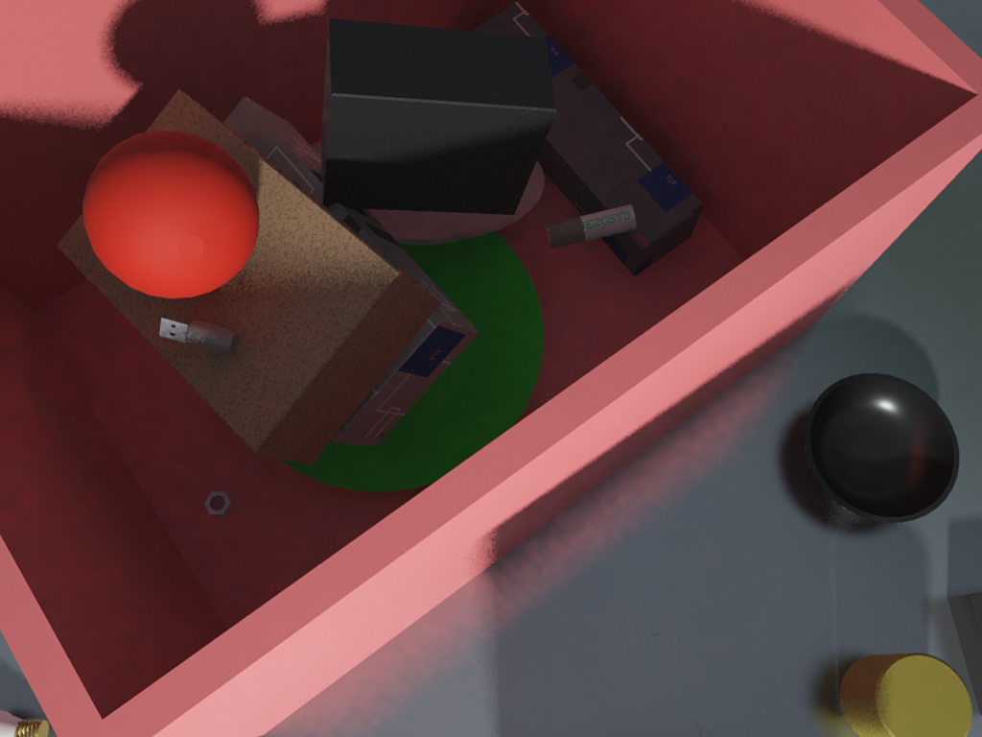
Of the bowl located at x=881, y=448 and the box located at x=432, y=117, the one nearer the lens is the box.
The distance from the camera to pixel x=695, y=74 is 48.2 centimeters.
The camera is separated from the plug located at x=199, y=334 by 36.5 centimeters.
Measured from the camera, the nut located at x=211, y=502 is 49.8 centimeters away.
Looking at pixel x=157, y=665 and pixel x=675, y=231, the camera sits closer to pixel x=157, y=665.
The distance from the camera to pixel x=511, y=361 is 51.6 centimeters.
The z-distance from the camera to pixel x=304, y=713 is 46.9 centimeters.
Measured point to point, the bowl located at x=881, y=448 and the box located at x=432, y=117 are 32.5 centimeters apart.
